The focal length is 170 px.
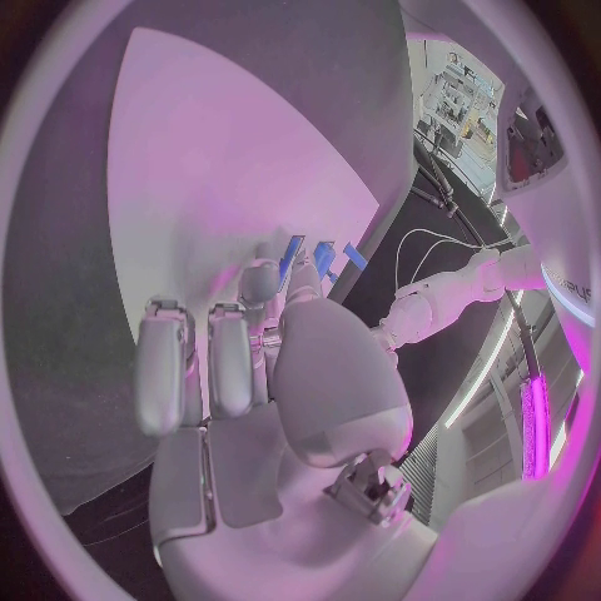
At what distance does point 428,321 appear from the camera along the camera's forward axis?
0.318m

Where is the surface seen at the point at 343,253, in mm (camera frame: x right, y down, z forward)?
(91, -68, 299)

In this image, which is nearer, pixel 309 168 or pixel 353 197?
pixel 309 168

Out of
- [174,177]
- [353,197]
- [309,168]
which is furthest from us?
[353,197]

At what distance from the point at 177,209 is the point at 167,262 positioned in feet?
0.080

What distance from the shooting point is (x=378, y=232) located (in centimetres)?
48.0

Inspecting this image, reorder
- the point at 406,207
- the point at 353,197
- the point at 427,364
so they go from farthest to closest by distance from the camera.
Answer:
the point at 427,364 > the point at 406,207 > the point at 353,197

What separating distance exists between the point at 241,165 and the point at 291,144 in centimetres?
3.7

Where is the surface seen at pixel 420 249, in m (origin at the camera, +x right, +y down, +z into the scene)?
(0.589, -0.187, 0.650)

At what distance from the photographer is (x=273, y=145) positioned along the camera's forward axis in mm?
83

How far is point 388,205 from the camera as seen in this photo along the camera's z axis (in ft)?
1.282

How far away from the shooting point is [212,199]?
7.6 cm

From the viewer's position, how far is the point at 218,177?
0.234 ft

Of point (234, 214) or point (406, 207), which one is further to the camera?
point (406, 207)

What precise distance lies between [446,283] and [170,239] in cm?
48.3

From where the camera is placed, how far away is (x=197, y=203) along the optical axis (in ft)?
0.233

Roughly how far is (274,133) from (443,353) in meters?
1.190

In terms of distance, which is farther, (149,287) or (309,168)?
(309,168)

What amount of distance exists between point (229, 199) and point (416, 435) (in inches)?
55.29

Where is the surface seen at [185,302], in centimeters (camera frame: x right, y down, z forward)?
(-7.4, 0.2, 10.1)

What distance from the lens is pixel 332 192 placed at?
15.8 centimetres

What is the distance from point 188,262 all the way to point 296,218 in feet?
0.300

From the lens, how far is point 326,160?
0.123 m
